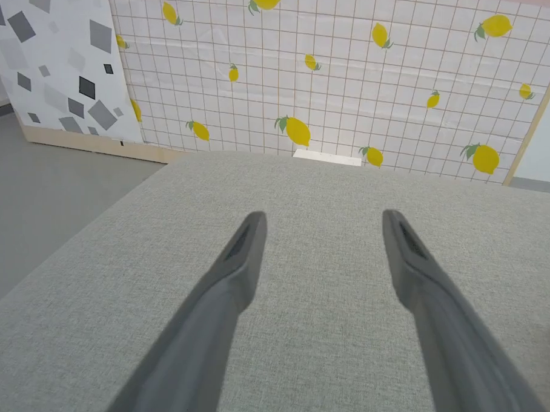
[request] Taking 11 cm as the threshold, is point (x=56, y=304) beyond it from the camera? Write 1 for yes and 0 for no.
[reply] 1
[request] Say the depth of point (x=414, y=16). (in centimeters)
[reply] 68.9
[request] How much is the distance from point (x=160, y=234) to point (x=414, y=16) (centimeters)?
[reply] 78.2
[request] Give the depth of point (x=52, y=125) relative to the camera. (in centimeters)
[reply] 122.6
